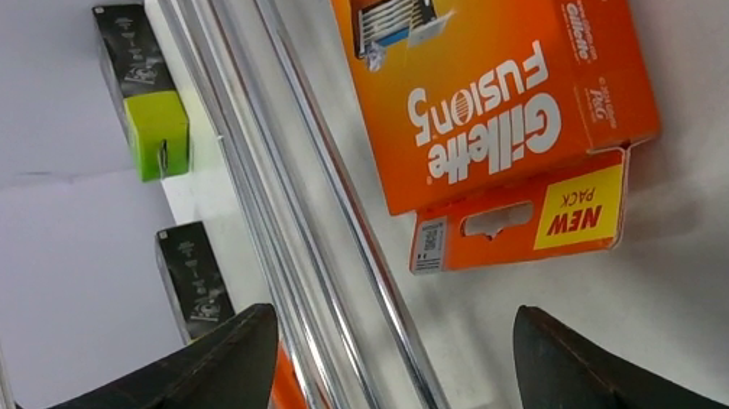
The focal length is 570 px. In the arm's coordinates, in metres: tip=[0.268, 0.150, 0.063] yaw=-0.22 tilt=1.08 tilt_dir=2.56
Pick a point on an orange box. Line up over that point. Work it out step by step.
Orange box: pixel (480, 3)
Where the gripper would land: (500, 269)
Offset right in the picture ≈ -0.019 m
Offset up in the picture ≈ 0.071 m
Picture right, in the arm's axes = (cos(yaw), sin(yaw)) = (cos(-0.22), sin(-0.22)) = (0.976, -0.218)
Picture up, in the arm's axes = (-sin(yaw), cos(yaw)) = (0.218, 0.976)
Move = offset right × picture right + offset up × picture up = -0.019 × (0.976, -0.218) + 0.071 × (0.218, 0.976) = (-0.003, 0.073) m
Target = tip + move = (0.268, 0.150) + (-0.003, 0.073) = (0.265, 0.223) m
Length of the move = √((-0.003)² + 0.073²) = 0.073 m
Lined up to begin with (within 0.02 m)? 0.073 ≥ 0.02, so no
